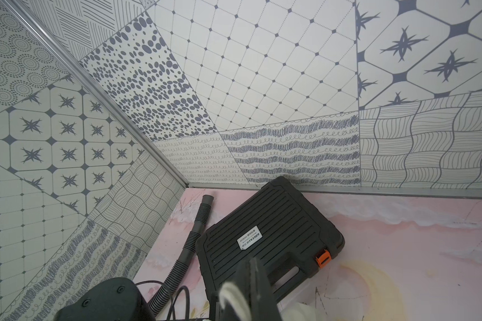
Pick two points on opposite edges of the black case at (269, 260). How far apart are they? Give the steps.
Physical size ~ 26.9 cm
Endpoints: (231, 212), (292, 289)
Apparent size = sqrt((292 - 231)**2 + (289 - 212)**2) = 98 px
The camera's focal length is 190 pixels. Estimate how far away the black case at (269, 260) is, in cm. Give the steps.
Distance from the camera = focal length * physical size / apparent size = 190 * 26.9 / 98 = 52.2 cm
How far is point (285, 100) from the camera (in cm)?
47.3
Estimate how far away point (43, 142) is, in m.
0.566
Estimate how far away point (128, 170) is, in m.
0.776
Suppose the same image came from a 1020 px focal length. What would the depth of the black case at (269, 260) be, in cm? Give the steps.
Distance from the camera = focal length * physical size / apparent size = 1020 * 26.9 / 98 = 280.0 cm
